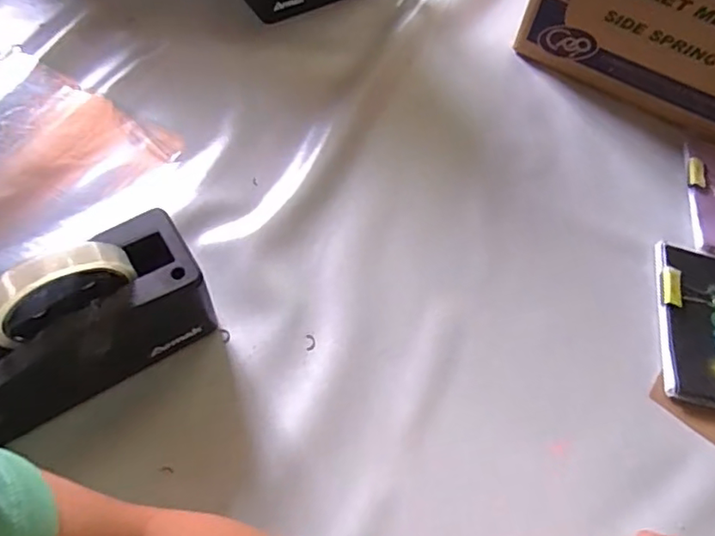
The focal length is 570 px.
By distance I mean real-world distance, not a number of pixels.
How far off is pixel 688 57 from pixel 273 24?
18.73 inches

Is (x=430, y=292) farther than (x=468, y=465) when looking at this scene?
Yes

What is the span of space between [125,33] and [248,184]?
0.859ft

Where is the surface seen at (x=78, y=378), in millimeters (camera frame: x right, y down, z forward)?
(-196, 76, 425)

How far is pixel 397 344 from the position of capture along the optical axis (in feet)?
1.628

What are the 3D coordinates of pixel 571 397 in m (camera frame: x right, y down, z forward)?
(0.181, 0.107, 0.482)

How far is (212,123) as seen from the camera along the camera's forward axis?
597 millimetres

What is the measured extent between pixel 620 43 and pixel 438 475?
0.489 meters

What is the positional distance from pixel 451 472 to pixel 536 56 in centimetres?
48.7

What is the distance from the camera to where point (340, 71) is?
0.633 meters

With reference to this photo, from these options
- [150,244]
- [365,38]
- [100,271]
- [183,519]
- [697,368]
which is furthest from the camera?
[365,38]

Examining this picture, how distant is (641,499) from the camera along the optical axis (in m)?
0.446

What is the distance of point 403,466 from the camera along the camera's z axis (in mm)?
449

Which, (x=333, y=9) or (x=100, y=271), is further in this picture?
(x=333, y=9)

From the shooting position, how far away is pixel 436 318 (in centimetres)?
51.4

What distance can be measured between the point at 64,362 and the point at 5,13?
0.468m

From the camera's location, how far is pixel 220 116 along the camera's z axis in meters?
0.602

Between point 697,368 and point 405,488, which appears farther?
point 697,368

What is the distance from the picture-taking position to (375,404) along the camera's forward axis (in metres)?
0.468

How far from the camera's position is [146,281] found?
407 mm

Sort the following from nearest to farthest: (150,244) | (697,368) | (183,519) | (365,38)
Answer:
(183,519)
(150,244)
(697,368)
(365,38)

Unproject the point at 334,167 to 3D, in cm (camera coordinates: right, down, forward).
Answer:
(-2.3, -10.4, 58.1)

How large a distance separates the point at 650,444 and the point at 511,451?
115 millimetres
